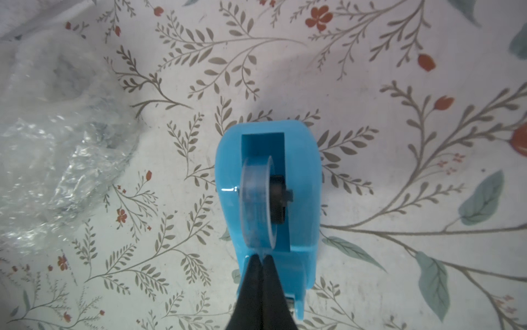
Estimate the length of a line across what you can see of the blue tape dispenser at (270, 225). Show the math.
True span ≈ 5.2 cm
Endpoints: (228, 228), (319, 222)
Span in the image = √((319 − 228)² + (228 − 222)²) = 91 px
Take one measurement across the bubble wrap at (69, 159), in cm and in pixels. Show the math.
True span ≈ 15.6 cm
Endpoints: (69, 31), (69, 237)
Span in the image = 237 − 31 = 206 px
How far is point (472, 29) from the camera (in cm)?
9.7
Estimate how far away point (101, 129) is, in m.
0.125
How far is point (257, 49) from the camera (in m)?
0.128
